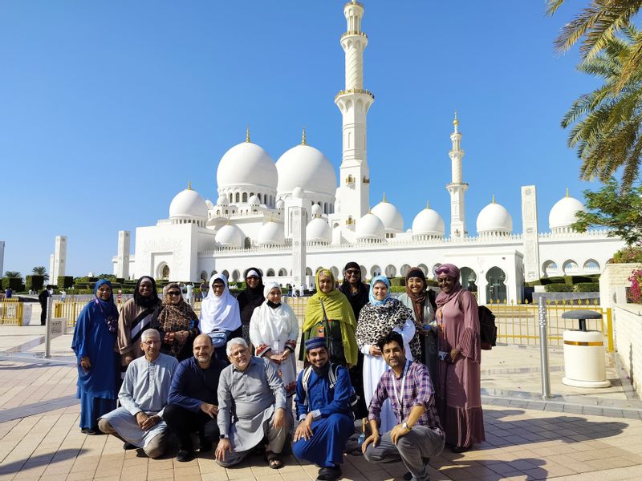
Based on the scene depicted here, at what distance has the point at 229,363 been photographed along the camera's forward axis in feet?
14.8

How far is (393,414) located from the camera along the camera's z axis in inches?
129

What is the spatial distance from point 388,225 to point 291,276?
379 inches

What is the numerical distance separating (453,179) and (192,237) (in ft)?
61.8

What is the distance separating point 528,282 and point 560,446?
22.8 meters

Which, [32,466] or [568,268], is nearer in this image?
[32,466]

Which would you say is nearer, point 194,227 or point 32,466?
point 32,466

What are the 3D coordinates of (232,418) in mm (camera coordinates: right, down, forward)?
(-633, 1275, 3566)

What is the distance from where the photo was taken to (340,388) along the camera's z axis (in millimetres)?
3395

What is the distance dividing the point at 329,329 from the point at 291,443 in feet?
2.94

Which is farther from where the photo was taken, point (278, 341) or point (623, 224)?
point (623, 224)

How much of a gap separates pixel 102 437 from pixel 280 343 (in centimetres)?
167

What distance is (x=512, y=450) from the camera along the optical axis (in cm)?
374

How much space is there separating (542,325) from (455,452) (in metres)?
2.24

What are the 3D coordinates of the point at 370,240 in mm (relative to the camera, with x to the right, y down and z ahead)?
(3230, 26, 32688)

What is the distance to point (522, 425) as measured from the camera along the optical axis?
4.40 meters

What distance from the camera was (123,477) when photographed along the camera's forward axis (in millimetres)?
3293

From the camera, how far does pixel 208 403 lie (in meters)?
3.67

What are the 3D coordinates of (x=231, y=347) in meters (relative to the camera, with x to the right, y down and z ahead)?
(-0.63, 0.76, 3.52)

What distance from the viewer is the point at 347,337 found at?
13.1 ft

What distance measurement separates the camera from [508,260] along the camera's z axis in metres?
21.4

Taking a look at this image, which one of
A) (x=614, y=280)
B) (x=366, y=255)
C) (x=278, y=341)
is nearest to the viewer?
(x=278, y=341)

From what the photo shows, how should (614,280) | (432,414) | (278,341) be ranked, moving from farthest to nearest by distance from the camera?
(614,280) → (278,341) → (432,414)
